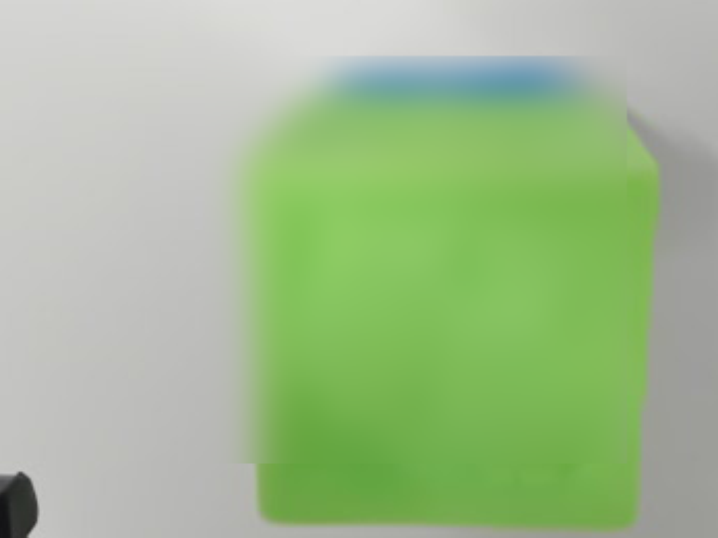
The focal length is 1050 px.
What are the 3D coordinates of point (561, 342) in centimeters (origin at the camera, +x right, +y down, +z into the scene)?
(2.8, 1.0, 14.2)

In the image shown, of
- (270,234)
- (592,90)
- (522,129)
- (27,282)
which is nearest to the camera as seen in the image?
(270,234)

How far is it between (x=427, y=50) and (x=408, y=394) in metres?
0.109

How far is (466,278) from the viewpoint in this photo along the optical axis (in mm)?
141

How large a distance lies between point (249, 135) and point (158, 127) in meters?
0.021

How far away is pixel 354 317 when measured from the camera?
14.4 cm

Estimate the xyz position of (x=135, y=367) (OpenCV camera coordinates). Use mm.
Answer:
(-54, 24, 264)

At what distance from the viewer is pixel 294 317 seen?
14.4 centimetres

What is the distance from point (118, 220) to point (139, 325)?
1.04 inches

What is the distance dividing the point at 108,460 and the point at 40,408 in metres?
0.021

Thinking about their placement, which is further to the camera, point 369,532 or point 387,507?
point 369,532

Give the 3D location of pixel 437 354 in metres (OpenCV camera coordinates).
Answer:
(0.011, 0.012, 0.145)

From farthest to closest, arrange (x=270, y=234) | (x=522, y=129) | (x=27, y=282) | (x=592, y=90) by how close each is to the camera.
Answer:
(x=27, y=282), (x=592, y=90), (x=522, y=129), (x=270, y=234)

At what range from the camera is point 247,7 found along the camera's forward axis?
23.4 cm

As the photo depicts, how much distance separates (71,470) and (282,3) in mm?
128

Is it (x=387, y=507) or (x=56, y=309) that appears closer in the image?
(x=387, y=507)

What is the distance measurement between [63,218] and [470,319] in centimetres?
14.0

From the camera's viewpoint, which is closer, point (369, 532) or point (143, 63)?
point (143, 63)

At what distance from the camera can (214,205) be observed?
9.80 inches

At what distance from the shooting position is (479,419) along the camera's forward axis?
14.7cm

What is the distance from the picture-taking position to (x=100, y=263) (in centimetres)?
25.6

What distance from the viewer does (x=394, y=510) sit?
0.495 ft

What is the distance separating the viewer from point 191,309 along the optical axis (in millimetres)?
258
